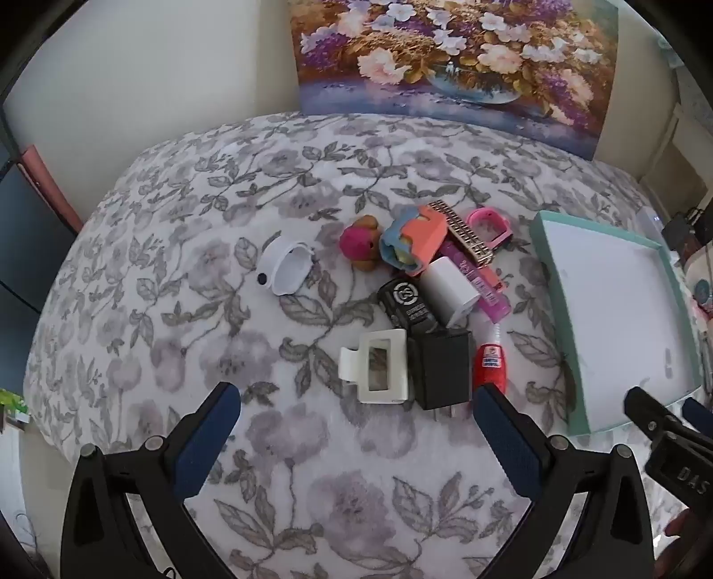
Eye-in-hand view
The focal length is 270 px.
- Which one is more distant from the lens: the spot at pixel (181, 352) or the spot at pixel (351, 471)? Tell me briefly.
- The spot at pixel (181, 352) is the farther one.
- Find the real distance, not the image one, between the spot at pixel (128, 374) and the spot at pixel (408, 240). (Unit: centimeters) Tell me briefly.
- Estimated: 32.6 cm.
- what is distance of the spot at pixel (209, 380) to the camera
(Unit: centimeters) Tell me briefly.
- It's 21.9 cm away.
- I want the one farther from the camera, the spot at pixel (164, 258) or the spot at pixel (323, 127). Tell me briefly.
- Looks like the spot at pixel (323, 127).
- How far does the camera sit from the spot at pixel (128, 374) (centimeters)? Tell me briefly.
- Estimated at 22.3 cm.
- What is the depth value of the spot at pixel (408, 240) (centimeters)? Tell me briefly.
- 20.5 cm, roughly.
